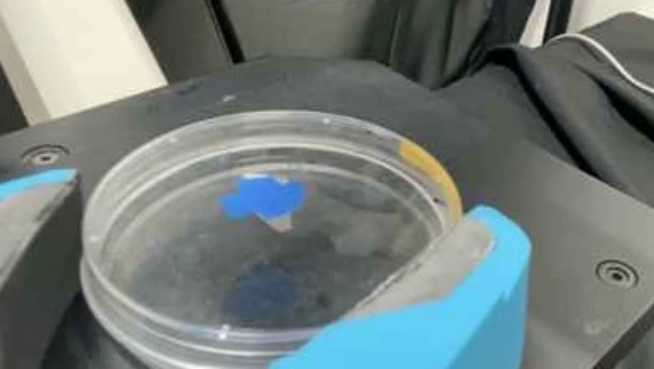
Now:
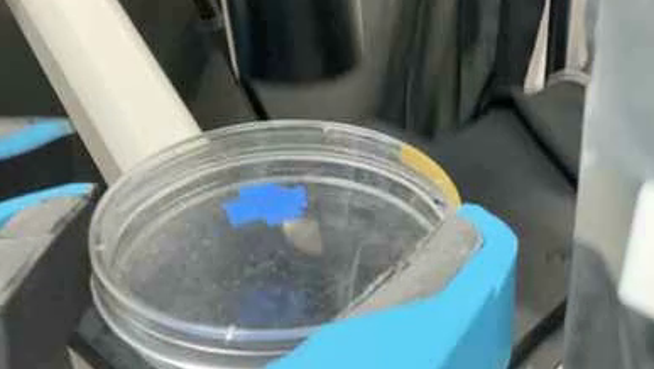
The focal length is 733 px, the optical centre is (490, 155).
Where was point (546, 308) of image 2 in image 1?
[601, 349]
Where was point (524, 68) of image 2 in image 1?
[523, 21]
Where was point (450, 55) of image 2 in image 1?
out of view
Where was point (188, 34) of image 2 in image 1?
out of view
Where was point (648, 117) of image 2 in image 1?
out of view
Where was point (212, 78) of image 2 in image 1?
out of view
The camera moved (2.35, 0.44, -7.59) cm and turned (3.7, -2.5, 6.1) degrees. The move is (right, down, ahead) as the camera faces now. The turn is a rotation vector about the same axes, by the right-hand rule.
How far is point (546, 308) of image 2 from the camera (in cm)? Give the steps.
Match in image 1: (601, 349)
Lens distortion: small
Corrected for the turn = (601, 349) rotated by (-3.7, 2.5, -6.1) degrees = (660, 387)
Disparity in x = 660 - 546 = 114 px
Pixels from centre = 660 - 490 = 170 px
Depth = (focal length · move right - pixels from centre · move ahead) / disparity = (733 · 2.35 - 170 · (-7.59)) / 114 = (1722.55 - (-1290.3)) / 114 = 3012.85 / 114 = 26.4 cm
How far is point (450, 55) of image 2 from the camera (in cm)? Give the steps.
Match in image 1: out of view, so can't triangulate
Estimated depth ≈ 117.7 cm
